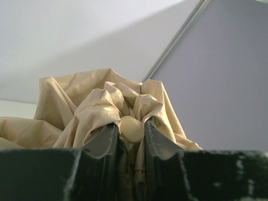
> how far away is the smooth cream-coloured knob seen at (131,129) from the camera in this shot
~0.117 metres.
> The smooth cream-coloured knob seen at (131,129) and the surface at (118,34): distance?
~0.715 metres.
> Which is further off, the surface at (226,7) or the surface at (144,110)?
The surface at (226,7).
> Estimate how far from the lens the surface at (106,144) is.
~0.086 metres.
> Which of the surface at (207,16) or the surface at (39,66) is the shorter distance from the camera?
The surface at (39,66).
> the depth at the surface at (132,7)?
~0.704 metres.
> Camera distance of the surface at (118,34)?
~0.749 metres.
